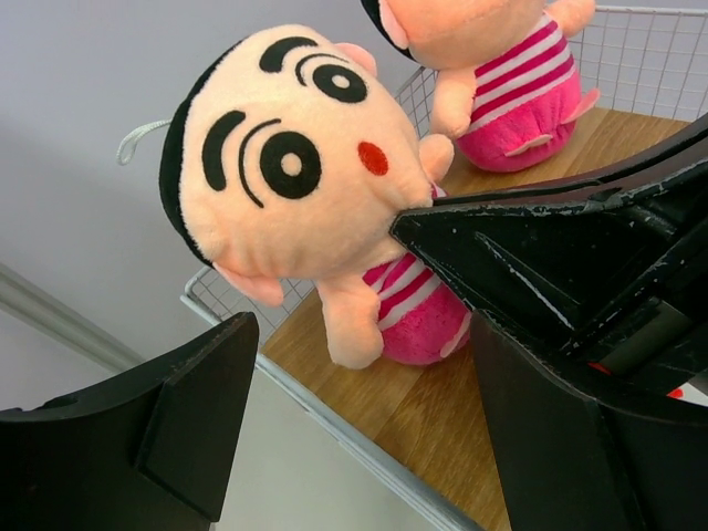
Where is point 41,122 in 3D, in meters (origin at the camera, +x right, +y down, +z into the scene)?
(-0.301, -0.136, 0.404)

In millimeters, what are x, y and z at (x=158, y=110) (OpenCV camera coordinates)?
(-201, -156, 429)

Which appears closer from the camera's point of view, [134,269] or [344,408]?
[344,408]

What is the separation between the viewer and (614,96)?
305mm

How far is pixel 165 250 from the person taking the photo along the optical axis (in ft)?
1.806

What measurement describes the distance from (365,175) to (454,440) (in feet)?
0.439

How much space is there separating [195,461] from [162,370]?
23 millimetres

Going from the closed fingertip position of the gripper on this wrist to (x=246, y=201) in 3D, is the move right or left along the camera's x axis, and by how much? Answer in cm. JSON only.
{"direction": "left", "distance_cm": 3.9}

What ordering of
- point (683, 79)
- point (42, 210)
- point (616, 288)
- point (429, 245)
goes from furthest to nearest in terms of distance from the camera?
point (42, 210)
point (683, 79)
point (429, 245)
point (616, 288)

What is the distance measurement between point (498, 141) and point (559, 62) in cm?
5.5

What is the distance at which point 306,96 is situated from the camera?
147 millimetres

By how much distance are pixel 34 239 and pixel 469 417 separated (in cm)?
51.6

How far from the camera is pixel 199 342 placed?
0.112m

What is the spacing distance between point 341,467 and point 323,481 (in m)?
0.031

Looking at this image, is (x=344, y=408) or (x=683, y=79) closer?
(x=344, y=408)

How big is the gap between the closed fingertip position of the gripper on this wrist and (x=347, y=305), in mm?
36

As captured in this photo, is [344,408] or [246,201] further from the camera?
[344,408]

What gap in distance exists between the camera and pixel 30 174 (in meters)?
0.433

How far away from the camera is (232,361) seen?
0.401 ft

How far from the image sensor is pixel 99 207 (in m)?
0.481

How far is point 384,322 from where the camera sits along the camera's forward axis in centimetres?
19.7

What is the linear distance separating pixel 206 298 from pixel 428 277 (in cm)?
12.4

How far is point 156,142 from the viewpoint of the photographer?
44.9 centimetres

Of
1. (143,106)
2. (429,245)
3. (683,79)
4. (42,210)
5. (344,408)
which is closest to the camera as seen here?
(429,245)

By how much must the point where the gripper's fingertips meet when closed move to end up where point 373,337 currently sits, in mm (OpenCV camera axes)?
(5, 12, 41)

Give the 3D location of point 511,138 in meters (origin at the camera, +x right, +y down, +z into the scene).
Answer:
(0.095, -0.079, 0.268)

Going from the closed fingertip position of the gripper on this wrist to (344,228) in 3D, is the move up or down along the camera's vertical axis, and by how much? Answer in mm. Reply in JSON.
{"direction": "up", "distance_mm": 33}
